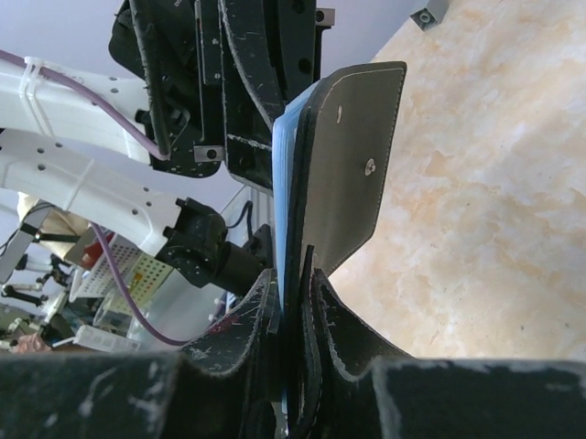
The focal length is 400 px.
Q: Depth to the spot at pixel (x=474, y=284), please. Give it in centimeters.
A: 28.7
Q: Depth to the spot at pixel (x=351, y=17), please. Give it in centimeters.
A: 64.0
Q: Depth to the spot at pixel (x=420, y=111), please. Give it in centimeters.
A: 45.4
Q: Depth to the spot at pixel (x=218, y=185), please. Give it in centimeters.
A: 82.7
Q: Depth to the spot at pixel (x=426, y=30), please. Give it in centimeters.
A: 53.6
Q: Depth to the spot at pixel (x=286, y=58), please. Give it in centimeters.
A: 20.5
